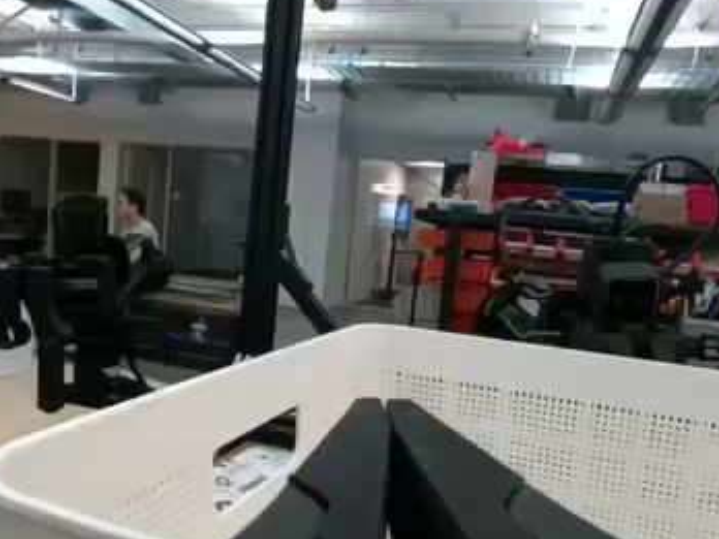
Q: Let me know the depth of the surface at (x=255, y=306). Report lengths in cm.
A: Depth: 79.7cm.
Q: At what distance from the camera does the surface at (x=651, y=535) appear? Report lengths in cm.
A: Depth: 37.9cm.
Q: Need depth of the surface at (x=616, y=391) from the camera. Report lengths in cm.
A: It's about 39.1cm away.
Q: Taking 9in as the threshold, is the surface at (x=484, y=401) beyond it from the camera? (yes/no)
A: yes
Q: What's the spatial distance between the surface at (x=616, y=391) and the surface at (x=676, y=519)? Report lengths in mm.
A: It comes to 76mm.
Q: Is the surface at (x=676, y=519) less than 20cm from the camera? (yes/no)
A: no
